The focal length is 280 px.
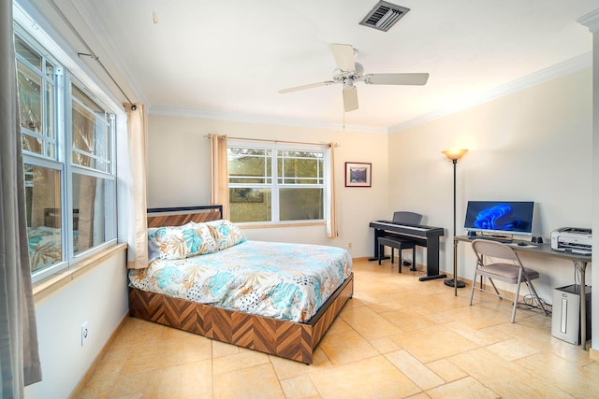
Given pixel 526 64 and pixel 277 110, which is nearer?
pixel 526 64

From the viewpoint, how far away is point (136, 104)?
273cm

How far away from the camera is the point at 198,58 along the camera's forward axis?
2592 mm

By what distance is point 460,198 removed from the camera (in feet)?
13.0

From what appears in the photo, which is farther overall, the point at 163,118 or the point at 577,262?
the point at 163,118

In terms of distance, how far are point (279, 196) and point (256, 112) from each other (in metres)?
1.41

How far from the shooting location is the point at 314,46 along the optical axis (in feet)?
7.77

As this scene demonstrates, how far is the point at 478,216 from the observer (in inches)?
138

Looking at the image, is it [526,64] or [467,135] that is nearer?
[526,64]

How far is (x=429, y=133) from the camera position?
4.44 m

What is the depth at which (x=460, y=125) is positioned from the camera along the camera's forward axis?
3906 mm

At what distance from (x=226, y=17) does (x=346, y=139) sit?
3396 millimetres

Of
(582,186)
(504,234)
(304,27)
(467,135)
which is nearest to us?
(304,27)

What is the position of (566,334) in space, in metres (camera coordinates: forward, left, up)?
(2.34, -2.26, -1.15)

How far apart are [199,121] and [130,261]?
2.32 m

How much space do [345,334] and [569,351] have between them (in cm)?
175

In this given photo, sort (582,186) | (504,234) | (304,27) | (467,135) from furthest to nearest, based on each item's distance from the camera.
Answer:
(467,135) → (504,234) → (582,186) → (304,27)

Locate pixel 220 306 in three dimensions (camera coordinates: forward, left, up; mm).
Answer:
(2375, 679, -916)

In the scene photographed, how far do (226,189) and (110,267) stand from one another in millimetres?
2010

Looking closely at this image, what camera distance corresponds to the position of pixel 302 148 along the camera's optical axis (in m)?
4.83

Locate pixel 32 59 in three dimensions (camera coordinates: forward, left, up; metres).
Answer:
(1.51, 1.46, 0.77)

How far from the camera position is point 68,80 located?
5.96ft

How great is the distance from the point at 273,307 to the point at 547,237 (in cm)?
296
